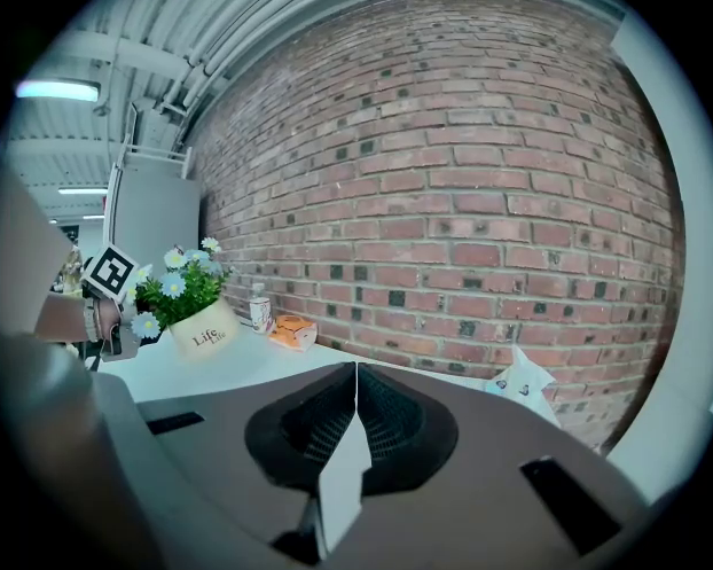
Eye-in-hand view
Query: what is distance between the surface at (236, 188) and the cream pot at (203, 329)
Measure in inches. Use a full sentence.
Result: The estimated distance from the cream pot at (203, 329) to the surface at (236, 188) is 30.7 in.
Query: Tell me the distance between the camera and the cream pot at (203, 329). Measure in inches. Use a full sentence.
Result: In camera coordinates, the cream pot at (203, 329) has a depth of 8.4 in.
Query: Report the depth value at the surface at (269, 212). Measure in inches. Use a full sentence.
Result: Along the camera's viewing axis, the surface at (269, 212) is 23.0 in out.
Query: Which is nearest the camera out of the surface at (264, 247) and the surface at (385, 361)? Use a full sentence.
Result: Between the surface at (264, 247) and the surface at (385, 361), the one closer to the camera is the surface at (385, 361).
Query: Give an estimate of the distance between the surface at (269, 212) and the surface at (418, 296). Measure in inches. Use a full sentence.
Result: The surface at (269, 212) and the surface at (418, 296) sit about 23.1 in from each other.
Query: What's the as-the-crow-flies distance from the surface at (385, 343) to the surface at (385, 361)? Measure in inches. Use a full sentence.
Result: The 3D distance between the surface at (385, 343) and the surface at (385, 361) comes to 2.3 in.
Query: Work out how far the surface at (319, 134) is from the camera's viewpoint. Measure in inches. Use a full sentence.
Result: The depth of the surface at (319, 134) is 17.7 in.
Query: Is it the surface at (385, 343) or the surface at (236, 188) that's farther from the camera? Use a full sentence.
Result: Out of the surface at (385, 343) and the surface at (236, 188), the one further from the camera is the surface at (236, 188).
